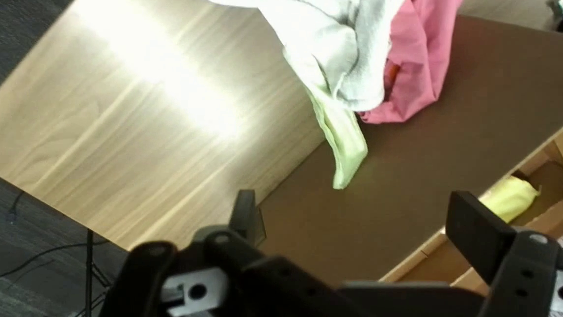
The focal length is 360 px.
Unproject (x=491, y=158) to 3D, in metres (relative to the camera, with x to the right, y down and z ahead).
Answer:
(0.195, -0.001, 0.332)

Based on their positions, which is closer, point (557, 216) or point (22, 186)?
point (22, 186)

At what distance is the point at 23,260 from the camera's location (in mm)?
1477

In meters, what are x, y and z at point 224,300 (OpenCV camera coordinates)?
(-0.019, 0.046, 0.117)

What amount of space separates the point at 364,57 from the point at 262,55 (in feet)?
0.48

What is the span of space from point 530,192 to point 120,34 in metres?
0.69

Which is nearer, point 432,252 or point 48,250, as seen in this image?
point 432,252

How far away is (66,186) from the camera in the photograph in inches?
21.03

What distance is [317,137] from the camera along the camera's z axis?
571 mm

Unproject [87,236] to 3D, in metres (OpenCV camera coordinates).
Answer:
(-0.787, 0.314, 1.471)

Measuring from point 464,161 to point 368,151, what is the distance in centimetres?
14.0

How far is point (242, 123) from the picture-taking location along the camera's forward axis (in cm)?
53.6

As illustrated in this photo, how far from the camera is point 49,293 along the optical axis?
5.176 ft

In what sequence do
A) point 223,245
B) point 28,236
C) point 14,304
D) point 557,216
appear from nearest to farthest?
point 223,245
point 557,216
point 28,236
point 14,304

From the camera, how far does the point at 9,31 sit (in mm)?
1071

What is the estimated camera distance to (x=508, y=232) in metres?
0.12

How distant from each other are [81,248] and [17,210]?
0.28 metres

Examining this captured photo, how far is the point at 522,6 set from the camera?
52.2 cm

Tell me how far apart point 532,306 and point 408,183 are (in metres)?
0.32

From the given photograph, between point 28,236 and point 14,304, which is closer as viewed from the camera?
point 28,236

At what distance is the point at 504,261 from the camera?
0.10 m

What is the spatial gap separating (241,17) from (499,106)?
1.046 feet

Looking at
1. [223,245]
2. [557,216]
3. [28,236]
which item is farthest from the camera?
[28,236]
